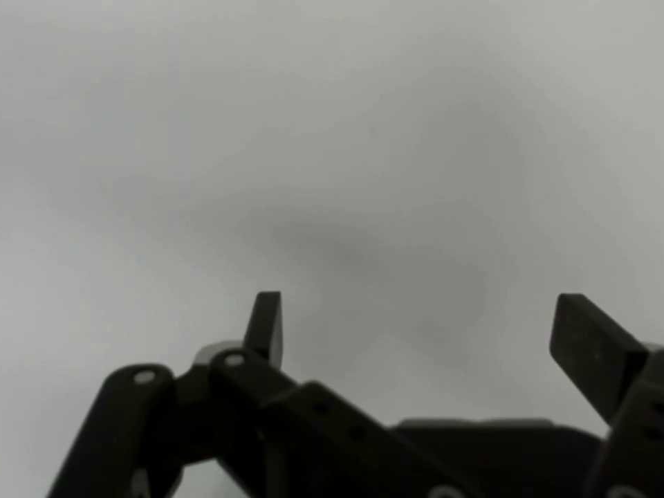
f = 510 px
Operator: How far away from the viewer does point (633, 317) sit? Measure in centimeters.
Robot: 24.6 cm
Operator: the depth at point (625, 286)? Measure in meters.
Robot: 0.244 m
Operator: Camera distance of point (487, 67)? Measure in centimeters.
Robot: 23.0 cm
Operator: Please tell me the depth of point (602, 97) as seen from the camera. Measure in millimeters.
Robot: 227 mm
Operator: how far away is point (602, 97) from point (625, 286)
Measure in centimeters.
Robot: 8.9 cm
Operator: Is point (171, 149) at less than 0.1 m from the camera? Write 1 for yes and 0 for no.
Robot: 0
